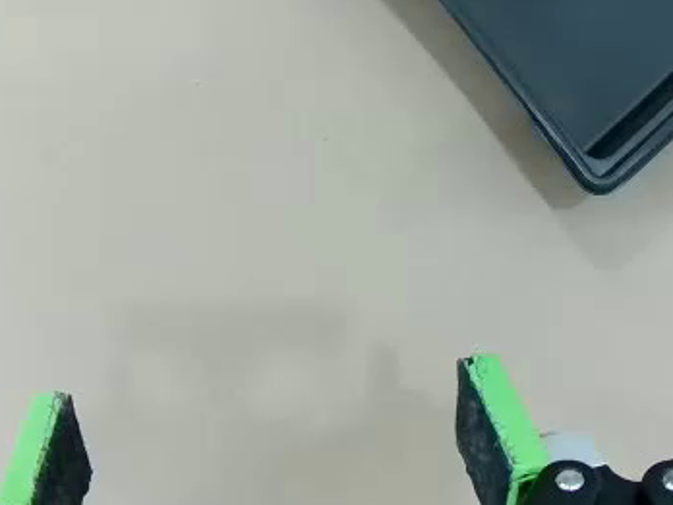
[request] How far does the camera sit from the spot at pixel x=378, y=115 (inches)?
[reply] Around 10.0 inches.
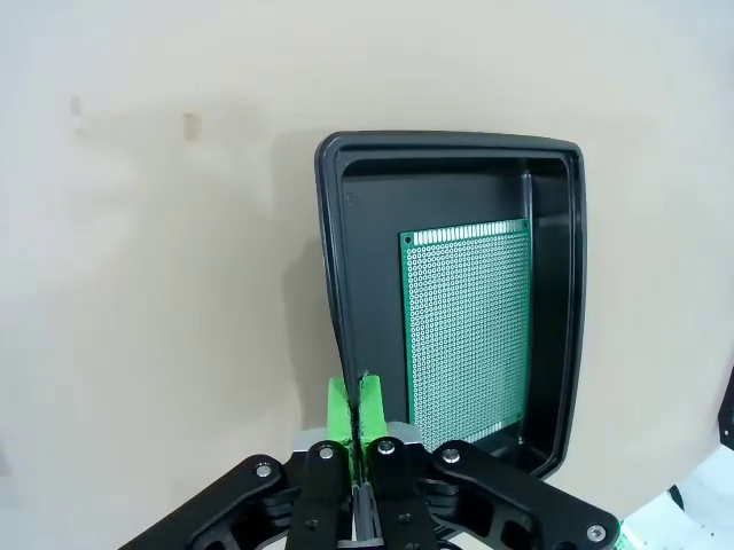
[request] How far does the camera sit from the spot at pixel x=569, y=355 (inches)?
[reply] Around 7.1 inches.
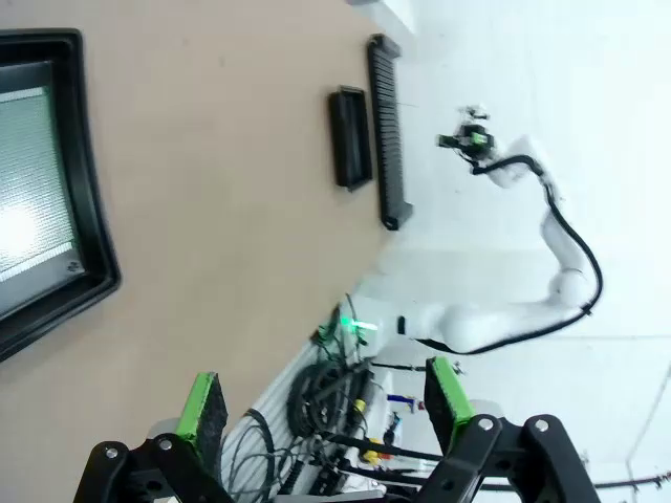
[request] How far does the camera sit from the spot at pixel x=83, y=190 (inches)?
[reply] Around 8.5 inches.
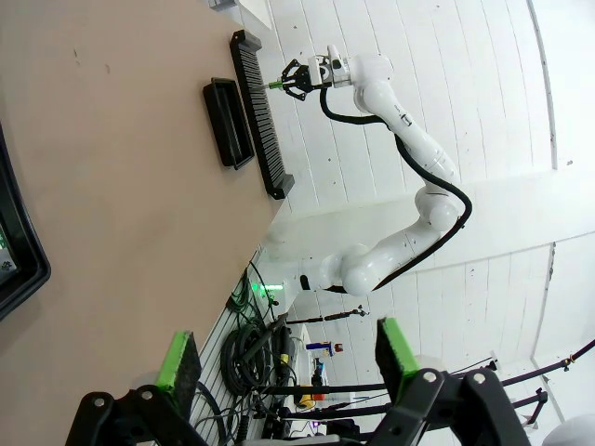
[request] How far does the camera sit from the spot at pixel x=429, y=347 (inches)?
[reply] Around 101.0 inches.
